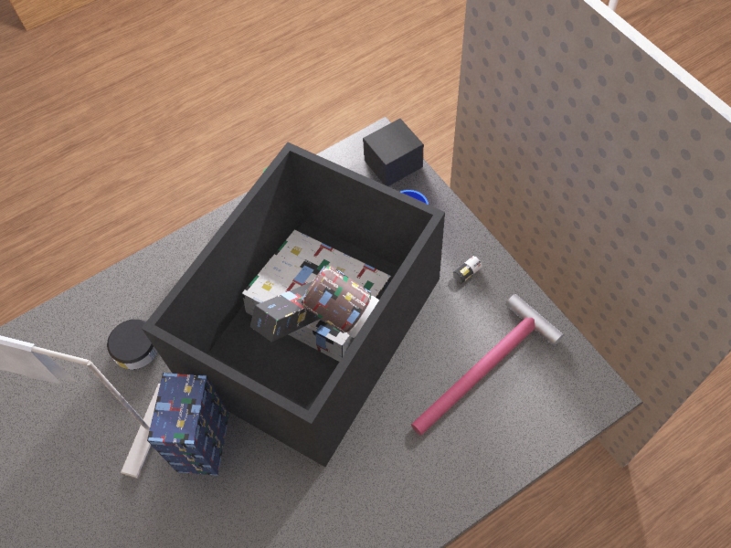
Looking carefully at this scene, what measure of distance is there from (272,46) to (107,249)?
980mm

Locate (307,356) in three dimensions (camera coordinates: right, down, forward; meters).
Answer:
(-0.101, 0.145, 1.351)

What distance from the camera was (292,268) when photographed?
4.465ft

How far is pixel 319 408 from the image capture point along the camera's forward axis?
107.6 centimetres

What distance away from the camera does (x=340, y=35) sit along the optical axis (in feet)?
9.323

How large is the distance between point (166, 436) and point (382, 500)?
14.00 inches

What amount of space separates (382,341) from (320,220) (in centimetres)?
32.5

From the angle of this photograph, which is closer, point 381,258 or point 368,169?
point 381,258

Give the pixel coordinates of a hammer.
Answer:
[490,360]

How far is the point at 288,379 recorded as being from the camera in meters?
1.332

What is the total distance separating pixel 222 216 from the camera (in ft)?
4.948

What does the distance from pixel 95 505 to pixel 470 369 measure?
0.651m

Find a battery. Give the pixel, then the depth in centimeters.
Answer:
(467, 269), 139.8 centimeters

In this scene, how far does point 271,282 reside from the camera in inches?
52.83

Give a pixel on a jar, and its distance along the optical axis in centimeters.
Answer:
(339,300), 115.9 centimeters

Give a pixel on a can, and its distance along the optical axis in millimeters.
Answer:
(131, 345), 1341 millimeters

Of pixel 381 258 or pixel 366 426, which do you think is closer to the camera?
pixel 366 426

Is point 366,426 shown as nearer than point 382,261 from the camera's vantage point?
Yes

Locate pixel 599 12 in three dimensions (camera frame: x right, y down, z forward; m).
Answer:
(0.363, -0.406, 1.198)

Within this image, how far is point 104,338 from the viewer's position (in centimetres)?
138.9

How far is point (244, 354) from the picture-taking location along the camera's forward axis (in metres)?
1.358
